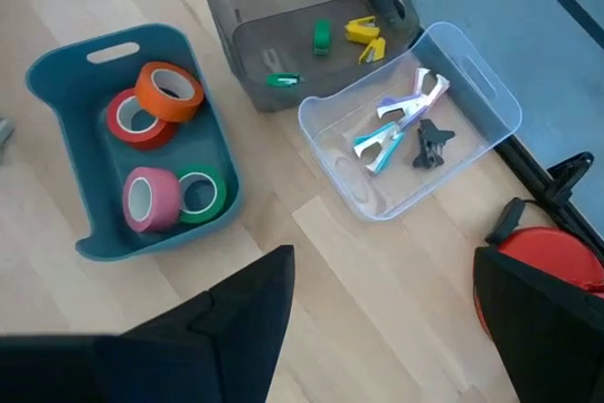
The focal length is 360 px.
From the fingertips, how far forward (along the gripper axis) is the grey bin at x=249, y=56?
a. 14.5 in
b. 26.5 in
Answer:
a
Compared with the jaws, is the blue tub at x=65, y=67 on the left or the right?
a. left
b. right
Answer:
a
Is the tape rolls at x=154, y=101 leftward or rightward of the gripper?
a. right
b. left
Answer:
b
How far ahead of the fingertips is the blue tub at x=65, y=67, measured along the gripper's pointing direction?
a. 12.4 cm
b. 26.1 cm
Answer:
b
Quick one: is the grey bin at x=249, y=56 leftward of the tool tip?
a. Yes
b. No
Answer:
a
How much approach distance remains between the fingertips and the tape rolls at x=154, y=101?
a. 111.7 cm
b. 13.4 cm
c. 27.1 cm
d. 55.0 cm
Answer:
c
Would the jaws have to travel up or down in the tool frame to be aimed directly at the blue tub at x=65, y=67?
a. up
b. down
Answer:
a
